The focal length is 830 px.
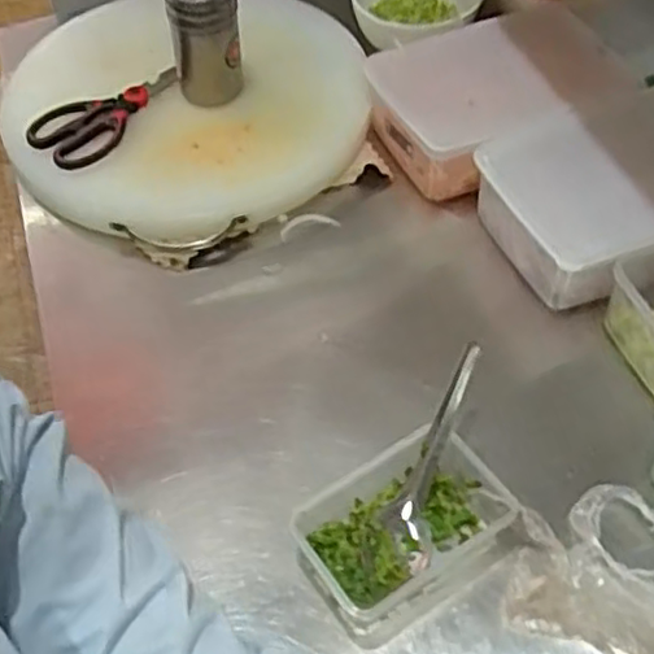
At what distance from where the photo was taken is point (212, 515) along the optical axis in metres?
0.589

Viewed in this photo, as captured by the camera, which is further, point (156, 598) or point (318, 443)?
point (318, 443)

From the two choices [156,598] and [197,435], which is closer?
[156,598]

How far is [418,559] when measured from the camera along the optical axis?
1.869 ft

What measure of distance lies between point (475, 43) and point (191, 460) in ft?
1.510

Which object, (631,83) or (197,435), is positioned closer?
(197,435)

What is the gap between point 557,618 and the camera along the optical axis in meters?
0.543

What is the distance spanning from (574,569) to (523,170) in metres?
0.318

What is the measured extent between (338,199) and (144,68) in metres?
0.241

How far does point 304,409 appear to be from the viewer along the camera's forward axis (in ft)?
2.165

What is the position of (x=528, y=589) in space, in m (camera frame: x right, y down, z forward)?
(0.129, 0.169, 0.542)

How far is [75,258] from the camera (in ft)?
2.430

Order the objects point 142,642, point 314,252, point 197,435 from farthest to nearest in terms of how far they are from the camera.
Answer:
1. point 314,252
2. point 197,435
3. point 142,642

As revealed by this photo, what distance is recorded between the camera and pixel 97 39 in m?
0.894

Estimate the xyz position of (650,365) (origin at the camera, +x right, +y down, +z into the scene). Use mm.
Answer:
(251, 30, 667)

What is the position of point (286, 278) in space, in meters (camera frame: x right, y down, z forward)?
(-0.037, -0.044, 0.747)

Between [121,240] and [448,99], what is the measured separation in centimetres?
32.2

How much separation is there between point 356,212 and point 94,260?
0.814ft

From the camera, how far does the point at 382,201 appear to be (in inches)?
31.31

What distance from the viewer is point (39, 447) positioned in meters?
0.365

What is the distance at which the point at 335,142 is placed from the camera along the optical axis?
2.582ft

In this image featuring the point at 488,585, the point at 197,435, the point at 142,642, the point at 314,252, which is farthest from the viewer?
the point at 314,252

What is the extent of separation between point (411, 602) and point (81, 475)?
0.276 metres
